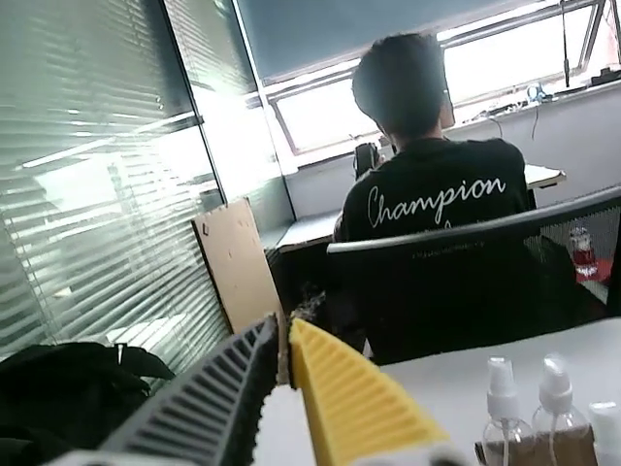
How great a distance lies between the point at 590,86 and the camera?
7.176 ft

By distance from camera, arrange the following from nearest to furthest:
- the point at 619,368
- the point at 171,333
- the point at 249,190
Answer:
the point at 619,368, the point at 171,333, the point at 249,190

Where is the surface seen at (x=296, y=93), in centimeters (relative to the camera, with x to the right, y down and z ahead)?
(-8.4, -76.9, 240.0)

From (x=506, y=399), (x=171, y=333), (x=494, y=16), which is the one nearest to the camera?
(x=506, y=399)

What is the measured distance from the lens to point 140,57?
122.3cm

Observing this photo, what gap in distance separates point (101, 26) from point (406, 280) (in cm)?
96.6

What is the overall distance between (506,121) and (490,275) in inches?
72.45

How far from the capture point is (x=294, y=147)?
97.14 inches

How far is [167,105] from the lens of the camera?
51.19 inches

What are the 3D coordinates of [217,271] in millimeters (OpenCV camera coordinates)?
(-264, 105, 1226)

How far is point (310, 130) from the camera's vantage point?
2438mm

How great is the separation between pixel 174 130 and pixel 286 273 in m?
0.80

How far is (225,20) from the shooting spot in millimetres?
2021

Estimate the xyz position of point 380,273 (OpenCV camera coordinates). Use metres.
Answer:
(0.114, 0.065, 0.719)

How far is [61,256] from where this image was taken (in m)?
0.78

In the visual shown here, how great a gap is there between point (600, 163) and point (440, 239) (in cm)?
206.8

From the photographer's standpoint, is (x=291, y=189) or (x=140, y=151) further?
(x=291, y=189)

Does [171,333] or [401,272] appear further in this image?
[171,333]

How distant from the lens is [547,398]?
0.33 m

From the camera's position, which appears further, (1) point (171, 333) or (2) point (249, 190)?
(2) point (249, 190)

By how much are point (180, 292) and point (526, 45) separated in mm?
2122

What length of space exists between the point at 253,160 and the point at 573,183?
1658 mm

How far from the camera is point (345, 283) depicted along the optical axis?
0.74 metres
